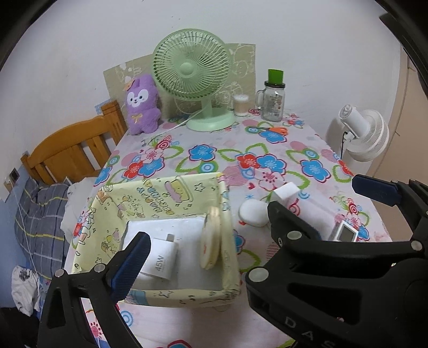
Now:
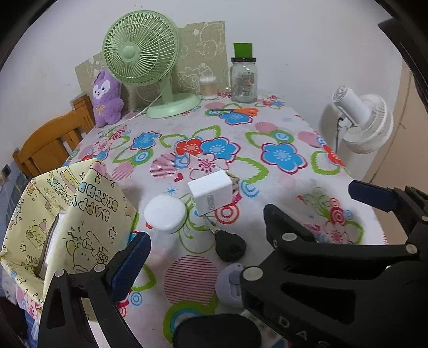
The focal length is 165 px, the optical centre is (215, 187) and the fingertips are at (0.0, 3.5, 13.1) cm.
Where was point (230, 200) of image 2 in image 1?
[294, 201]
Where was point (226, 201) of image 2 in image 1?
[293, 202]
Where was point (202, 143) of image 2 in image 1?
[257, 159]
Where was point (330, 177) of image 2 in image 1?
[346, 184]
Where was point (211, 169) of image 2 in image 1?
[274, 180]
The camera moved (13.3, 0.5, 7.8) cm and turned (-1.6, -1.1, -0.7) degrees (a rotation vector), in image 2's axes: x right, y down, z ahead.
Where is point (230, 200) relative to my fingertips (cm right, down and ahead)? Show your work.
In image 1: (294, 201)
Lens distortion: too large to triangulate
Depth ≈ 19.8 cm
Right of the camera = (x - centre x) * depth / focal length = (230 - 215) * 19.8 / 165 = 1.8 cm
Down from the camera = (y - centre y) * depth / focal length = (200 - 187) * 19.8 / 165 = 1.6 cm
From the fingertips = (right, down, depth) - fingertips = (1.8, 1.6, 19.8) - (0.0, 3.5, 13.1) = (1.8, -1.9, 6.7) cm
Between the fingers? no
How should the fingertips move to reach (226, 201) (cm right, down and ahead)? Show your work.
In image 1: (293, 202)
Lens distortion: too large to triangulate
Depth ≈ 19.7 cm
Right of the camera = (x - centre x) * depth / focal length = (226 - 215) * 19.7 / 165 = 1.3 cm
Down from the camera = (y - centre y) * depth / focal length = (201 - 187) * 19.7 / 165 = 1.7 cm
From the fingertips = (right, down, depth) - fingertips = (1.3, 1.7, 19.7) - (0.0, 3.5, 13.1) = (1.3, -1.8, 6.6) cm
Between the fingers? no
